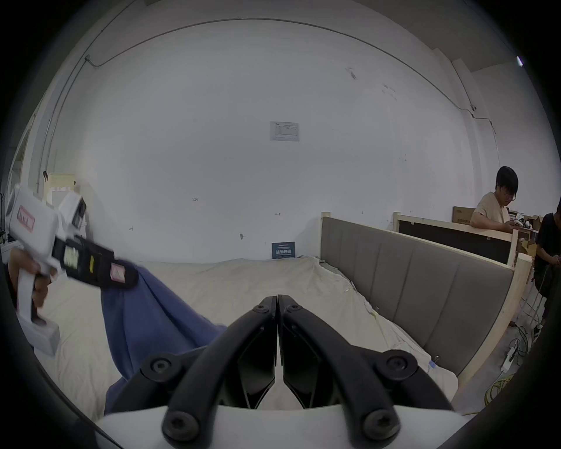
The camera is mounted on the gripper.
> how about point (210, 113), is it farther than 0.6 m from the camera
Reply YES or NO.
YES
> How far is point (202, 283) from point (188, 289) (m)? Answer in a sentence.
The distance is about 0.088 m.
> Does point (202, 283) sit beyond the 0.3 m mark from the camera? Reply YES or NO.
YES
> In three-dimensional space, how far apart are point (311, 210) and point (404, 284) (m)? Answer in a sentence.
It comes to 0.909 m.
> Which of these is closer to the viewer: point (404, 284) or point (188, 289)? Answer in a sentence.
Pretty sure it's point (404, 284).
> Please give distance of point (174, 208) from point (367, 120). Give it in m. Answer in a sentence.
They're about 1.829 m apart.
